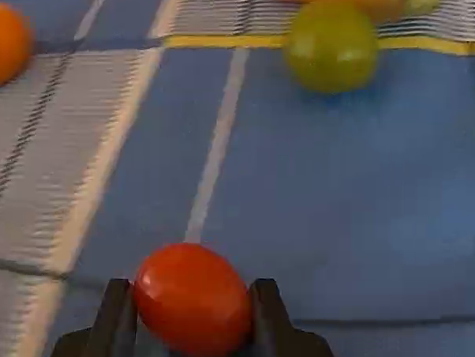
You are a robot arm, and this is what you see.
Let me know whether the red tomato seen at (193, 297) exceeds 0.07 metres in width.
nope
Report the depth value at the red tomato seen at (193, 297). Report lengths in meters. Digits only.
0.106
